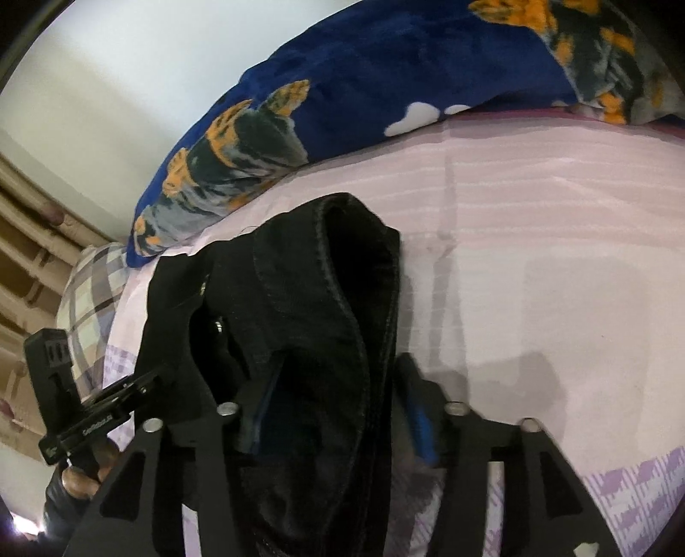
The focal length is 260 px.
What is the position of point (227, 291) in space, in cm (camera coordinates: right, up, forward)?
(-5.7, 0.0, 12.6)

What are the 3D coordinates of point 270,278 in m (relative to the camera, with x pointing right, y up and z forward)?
(-0.026, 0.005, 0.096)

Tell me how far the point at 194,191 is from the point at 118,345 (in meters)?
0.32

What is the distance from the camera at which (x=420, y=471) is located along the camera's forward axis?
0.10 m

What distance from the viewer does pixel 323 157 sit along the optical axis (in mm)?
217

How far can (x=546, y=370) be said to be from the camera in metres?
0.09

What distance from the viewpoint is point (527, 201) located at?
0.12 m

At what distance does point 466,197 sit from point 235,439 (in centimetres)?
17.0

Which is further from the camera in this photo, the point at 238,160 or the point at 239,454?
the point at 238,160

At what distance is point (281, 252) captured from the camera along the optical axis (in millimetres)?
91

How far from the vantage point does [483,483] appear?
0.148ft

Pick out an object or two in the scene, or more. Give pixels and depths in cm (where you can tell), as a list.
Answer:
- pants (308,300): 9.0 cm
- checked pillow (93,282)

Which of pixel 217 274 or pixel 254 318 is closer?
pixel 254 318

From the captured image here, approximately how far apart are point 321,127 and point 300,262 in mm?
149

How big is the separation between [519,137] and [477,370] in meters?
0.17

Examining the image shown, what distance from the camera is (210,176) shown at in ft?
0.77

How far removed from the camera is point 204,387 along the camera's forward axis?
0.453 feet
